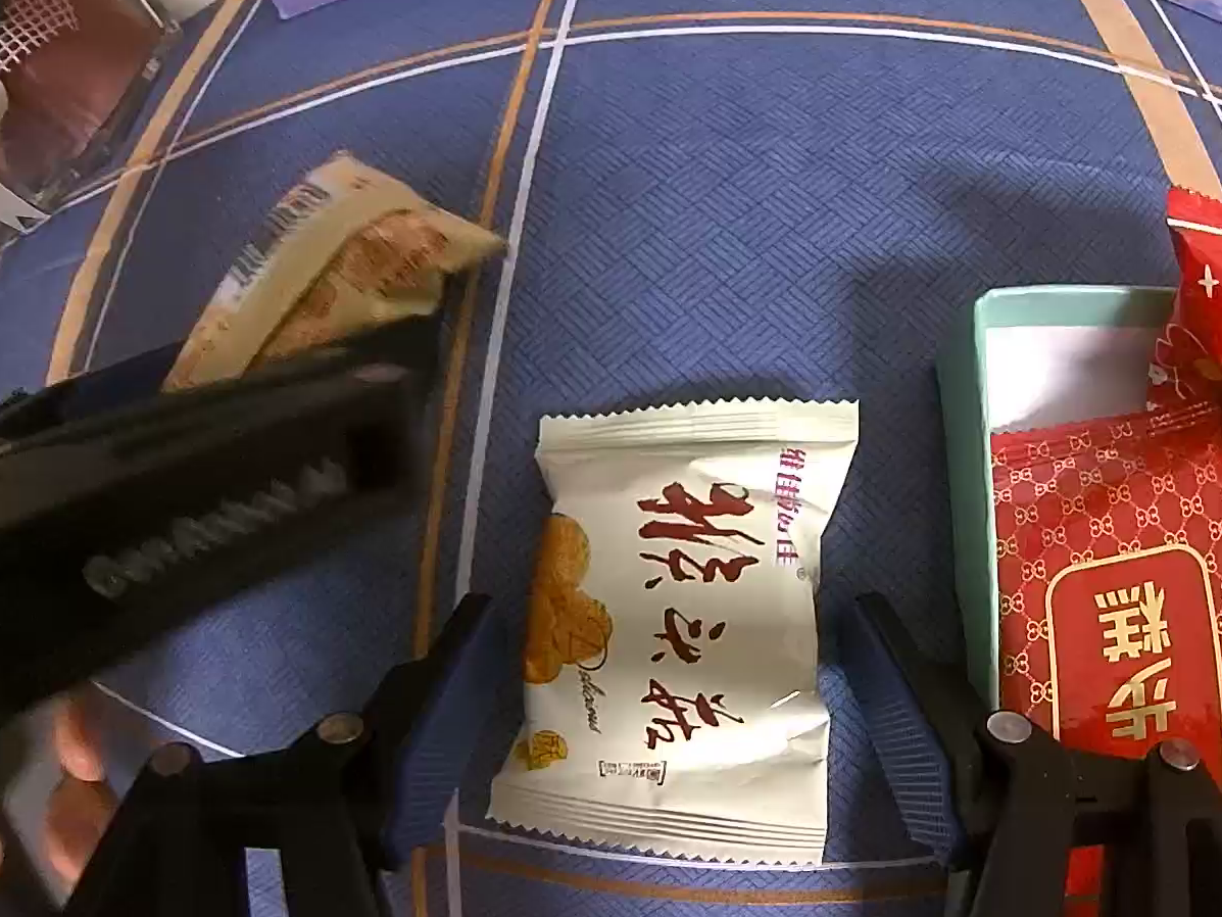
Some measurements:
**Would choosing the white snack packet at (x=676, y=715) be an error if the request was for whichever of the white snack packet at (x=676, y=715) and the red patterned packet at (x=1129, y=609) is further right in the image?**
Yes.

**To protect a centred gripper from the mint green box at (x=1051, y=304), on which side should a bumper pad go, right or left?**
Right.

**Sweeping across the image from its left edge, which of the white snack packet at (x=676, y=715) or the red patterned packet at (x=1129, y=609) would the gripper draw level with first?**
The white snack packet.

